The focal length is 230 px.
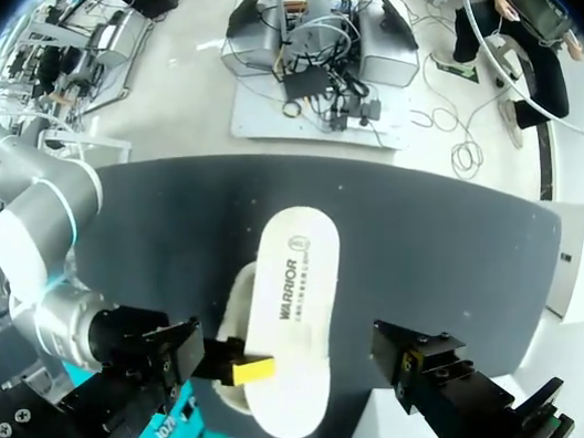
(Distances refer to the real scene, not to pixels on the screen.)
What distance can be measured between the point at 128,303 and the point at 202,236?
279mm

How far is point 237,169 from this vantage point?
13.30 inches

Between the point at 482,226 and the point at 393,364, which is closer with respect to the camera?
the point at 393,364

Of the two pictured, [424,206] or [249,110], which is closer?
[424,206]

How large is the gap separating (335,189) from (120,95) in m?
1.75

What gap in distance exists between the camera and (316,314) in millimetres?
181

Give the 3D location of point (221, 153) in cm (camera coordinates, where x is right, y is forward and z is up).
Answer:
(-34.2, 109.3, 33.1)

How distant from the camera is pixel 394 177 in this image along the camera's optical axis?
0.30 metres

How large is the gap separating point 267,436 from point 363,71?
4.162ft

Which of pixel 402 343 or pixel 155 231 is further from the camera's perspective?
pixel 155 231

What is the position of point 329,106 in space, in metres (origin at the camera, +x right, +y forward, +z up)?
(0.160, 0.922, 0.488)

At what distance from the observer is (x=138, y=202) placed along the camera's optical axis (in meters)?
0.38

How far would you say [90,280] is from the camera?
0.43 meters

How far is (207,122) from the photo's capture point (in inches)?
43.18

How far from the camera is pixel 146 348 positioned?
0.06 m

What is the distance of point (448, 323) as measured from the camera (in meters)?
0.29
